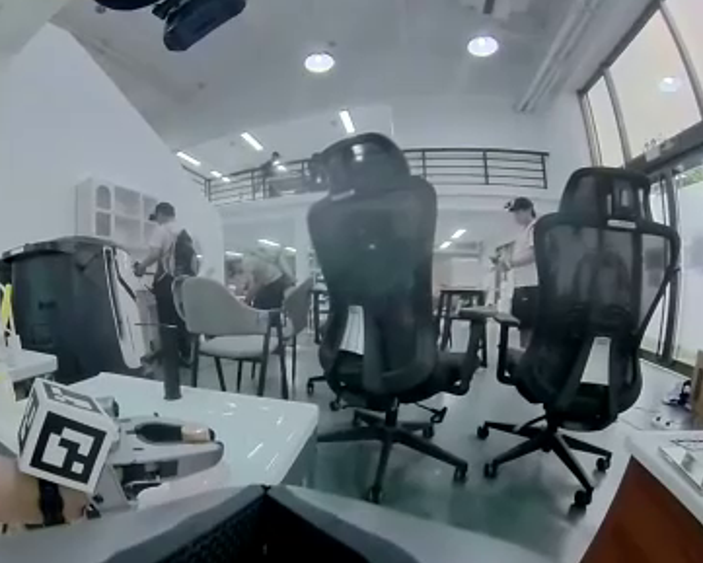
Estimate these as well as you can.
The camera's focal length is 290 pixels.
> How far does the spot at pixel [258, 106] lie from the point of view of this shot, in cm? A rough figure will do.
541
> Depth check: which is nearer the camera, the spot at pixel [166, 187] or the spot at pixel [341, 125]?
spot at pixel [166, 187]
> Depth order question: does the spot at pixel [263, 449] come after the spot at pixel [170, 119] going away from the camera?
no
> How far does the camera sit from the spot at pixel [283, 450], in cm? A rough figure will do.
40
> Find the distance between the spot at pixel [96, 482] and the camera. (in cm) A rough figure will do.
14
